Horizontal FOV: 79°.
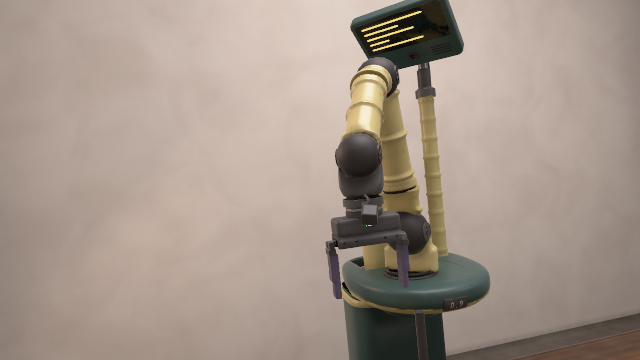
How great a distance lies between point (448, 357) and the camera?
7.765 ft

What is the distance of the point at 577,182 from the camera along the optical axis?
2580 millimetres

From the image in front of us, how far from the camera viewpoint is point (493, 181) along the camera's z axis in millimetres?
2443

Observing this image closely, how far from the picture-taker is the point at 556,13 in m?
2.533

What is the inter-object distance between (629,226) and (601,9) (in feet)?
4.870

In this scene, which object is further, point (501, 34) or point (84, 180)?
point (501, 34)

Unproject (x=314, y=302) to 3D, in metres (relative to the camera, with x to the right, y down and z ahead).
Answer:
(-0.031, 0.693, 2.201)

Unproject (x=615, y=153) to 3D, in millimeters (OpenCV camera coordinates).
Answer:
(2009, -180, 2645)

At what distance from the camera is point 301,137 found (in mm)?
2177

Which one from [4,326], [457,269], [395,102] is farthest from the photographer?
[4,326]

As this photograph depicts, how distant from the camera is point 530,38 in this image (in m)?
2.492

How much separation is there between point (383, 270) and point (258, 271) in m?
1.225

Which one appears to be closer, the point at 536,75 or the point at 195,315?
the point at 195,315

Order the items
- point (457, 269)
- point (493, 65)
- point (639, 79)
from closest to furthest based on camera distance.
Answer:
point (457, 269) → point (493, 65) → point (639, 79)

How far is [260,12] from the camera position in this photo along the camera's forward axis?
2121mm

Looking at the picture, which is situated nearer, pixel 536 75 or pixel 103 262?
pixel 103 262

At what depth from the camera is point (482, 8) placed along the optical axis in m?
2.415

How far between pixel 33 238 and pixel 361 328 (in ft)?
5.664

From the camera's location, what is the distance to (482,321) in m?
2.435

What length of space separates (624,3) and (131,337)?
12.147 feet

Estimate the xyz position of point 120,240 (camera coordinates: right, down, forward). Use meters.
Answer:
(-1.015, 0.308, 1.980)

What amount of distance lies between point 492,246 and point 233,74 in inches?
73.62

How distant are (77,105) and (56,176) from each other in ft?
1.197
